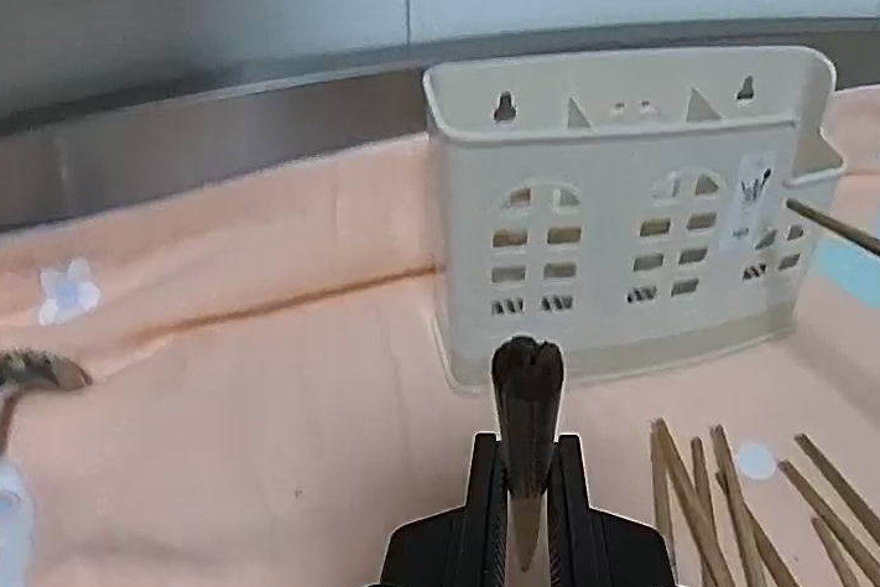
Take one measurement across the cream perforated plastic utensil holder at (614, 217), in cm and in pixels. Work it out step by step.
True size ≈ 15.4 cm
Opposite edges: (628, 51), (651, 368)
Size in pixels = √((651 - 628)² + (368 - 51)²) = 318 px
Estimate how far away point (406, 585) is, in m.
0.08
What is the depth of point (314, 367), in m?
0.37
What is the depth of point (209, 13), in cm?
34.9
